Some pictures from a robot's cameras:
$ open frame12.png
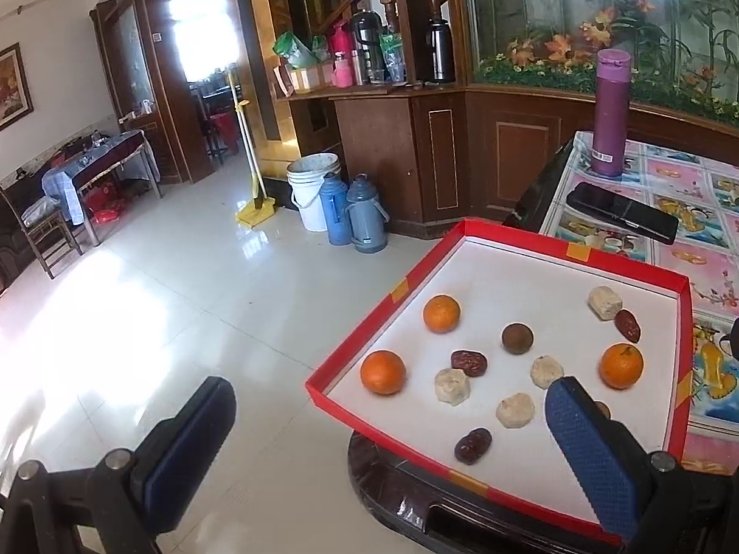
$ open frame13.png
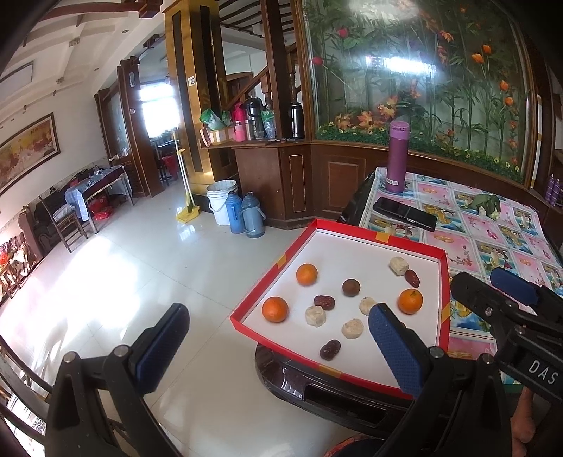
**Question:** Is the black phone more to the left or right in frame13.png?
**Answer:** right

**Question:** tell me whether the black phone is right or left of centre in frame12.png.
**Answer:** right

